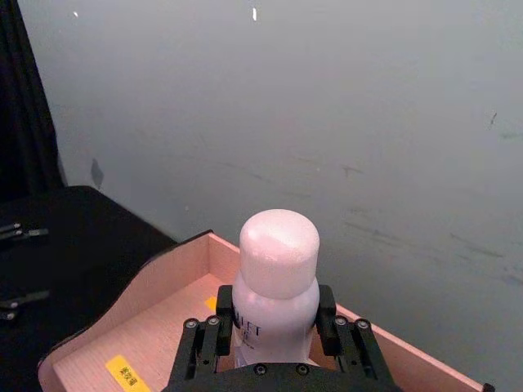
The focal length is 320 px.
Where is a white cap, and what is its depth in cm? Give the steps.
Position in the image: (279, 238)
Edges: (279, 209), (279, 298)
Apparent size = 298 − 209 = 89 px
Actual size ≈ 3.7 cm
Depth = focal length × actual size / apparent size = 320 × 3.7 / 89 = 13.3 cm
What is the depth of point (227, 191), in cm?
46.1
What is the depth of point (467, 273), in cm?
28.2
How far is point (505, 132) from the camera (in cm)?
23.3
